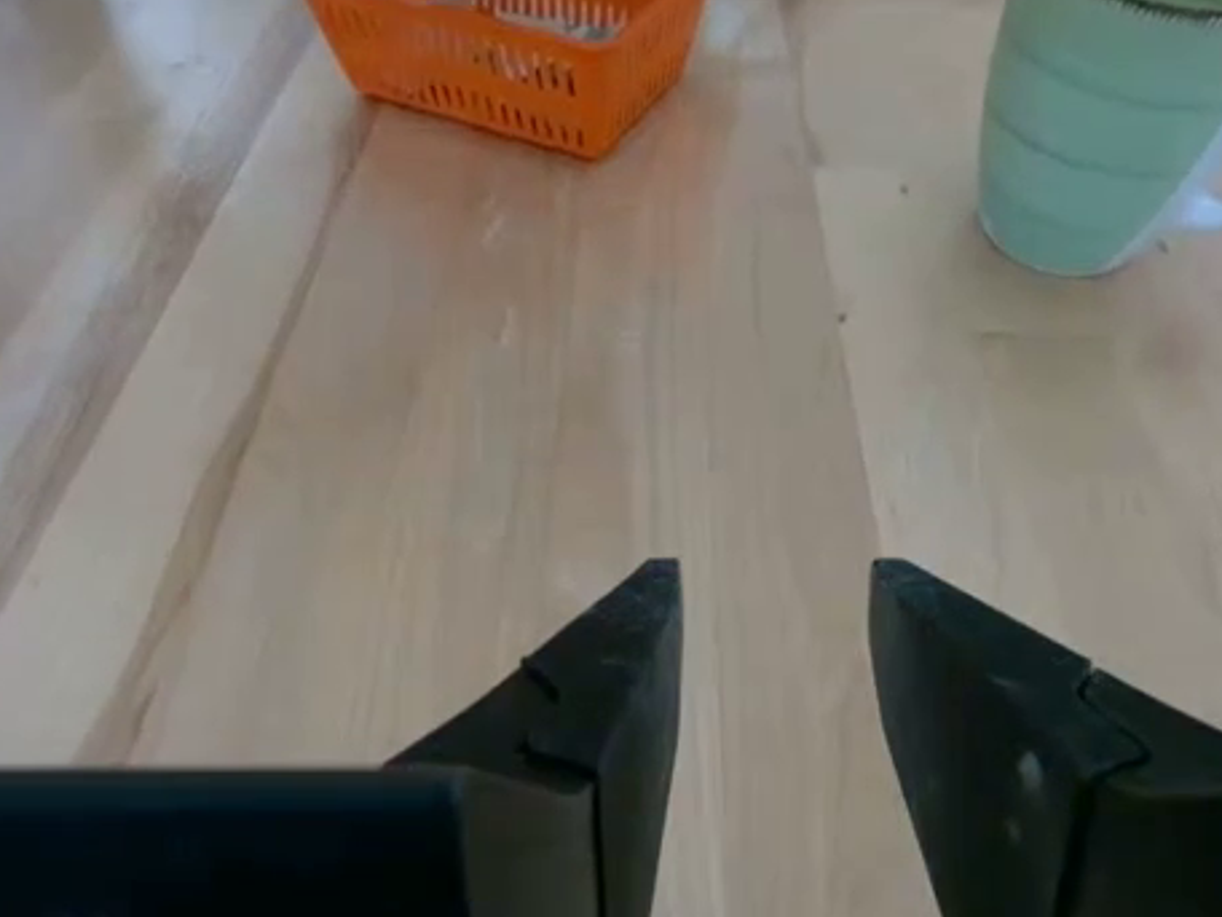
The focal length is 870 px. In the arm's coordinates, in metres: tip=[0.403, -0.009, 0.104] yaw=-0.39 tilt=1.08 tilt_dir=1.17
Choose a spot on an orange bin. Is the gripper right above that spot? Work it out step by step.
Orange bin: at (478, 60)
Where the gripper would land: (729, 858)
Offset right in the image ≈ -0.091 m
Offset up in the image ≈ 0.275 m
Image right, in the arm's axes = (cos(yaw), sin(yaw)) = (cos(-0.39), sin(-0.39)) = (0.925, -0.380)
Image up, in the arm's axes = (-sin(yaw), cos(yaw)) = (0.380, 0.925)
Move = offset right × image right + offset up × image up = -0.091 × (0.925, -0.380) + 0.275 × (0.380, 0.925) = (0.020, 0.289) m
New position = tip + move = (0.403, -0.009) + (0.020, 0.289) = (0.423, 0.280) m
Distance to move = √(0.020² + 0.289²) = 0.290 m
Lined up (within 0.02 m)? 0.290 ≥ 0.02, so no
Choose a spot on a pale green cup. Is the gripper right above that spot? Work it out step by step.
Pale green cup: at (1150, 49)
Where the gripper would land: (729, 858)
Offset right in the image ≈ 0.120 m
Offset up in the image ≈ 0.186 m
Image right, in the arm's axes = (cos(yaw), sin(yaw)) = (cos(-0.39), sin(-0.39)) = (0.925, -0.380)
Image up, in the arm's axes = (-sin(yaw), cos(yaw)) = (0.380, 0.925)
Move = offset right × image right + offset up × image up = 0.120 × (0.925, -0.380) + 0.186 × (0.380, 0.925) = (0.182, 0.126) m
New position = tip + move = (0.403, -0.009) + (0.182, 0.126) = (0.585, 0.117) m
Distance to move = √(0.182² + 0.126²) = 0.221 m
Lined up (within 0.02 m)? 0.221 ≥ 0.02, so no
